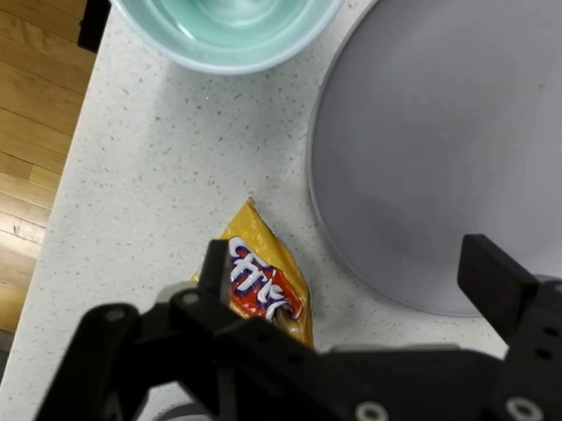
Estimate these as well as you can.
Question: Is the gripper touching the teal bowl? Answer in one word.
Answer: No

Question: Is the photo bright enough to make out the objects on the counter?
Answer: Yes, the scene is lit well enough to see the objects clearly.

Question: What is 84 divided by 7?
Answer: It is 12

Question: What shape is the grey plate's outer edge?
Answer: The plate's edge is curved, like part of a circle.

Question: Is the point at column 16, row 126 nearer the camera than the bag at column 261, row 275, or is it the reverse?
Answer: bag at column 261, row 275

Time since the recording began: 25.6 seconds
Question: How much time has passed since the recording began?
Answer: 25.6 seconds have passed since the recording began.

